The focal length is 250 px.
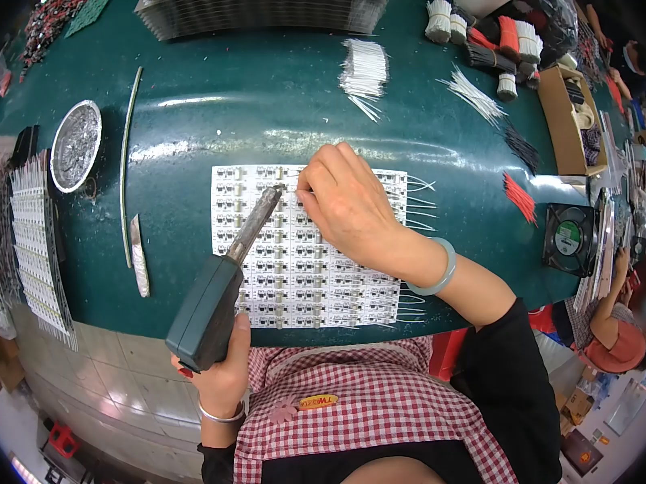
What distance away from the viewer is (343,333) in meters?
0.312

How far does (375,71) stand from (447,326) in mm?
371

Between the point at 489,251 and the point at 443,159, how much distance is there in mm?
162

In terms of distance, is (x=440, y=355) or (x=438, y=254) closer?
(x=438, y=254)

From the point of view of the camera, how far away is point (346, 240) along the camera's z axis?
229 millimetres

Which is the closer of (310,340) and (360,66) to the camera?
(360,66)

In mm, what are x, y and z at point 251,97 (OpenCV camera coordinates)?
(-84, -170, 248)

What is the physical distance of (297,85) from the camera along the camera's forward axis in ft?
0.835

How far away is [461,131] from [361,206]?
22.0 centimetres

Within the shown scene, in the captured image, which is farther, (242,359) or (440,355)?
(440,355)

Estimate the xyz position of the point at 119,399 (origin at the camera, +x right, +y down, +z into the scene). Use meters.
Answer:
(-1.571, 1.215, 1.128)

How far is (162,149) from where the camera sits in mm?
243

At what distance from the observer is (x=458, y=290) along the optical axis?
248mm

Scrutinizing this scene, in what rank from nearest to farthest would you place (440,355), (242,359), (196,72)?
(242,359), (196,72), (440,355)

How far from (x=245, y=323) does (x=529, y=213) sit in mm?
460

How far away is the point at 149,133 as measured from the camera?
0.776 feet

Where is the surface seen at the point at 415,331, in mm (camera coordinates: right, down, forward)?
(133, 128, 326)

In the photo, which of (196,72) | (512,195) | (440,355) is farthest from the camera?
(440,355)

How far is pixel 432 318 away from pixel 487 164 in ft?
0.811

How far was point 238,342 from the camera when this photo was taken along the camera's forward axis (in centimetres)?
19.9

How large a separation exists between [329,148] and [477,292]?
229 mm

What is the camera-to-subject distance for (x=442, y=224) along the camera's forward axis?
305mm

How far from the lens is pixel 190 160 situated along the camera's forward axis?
0.826 ft
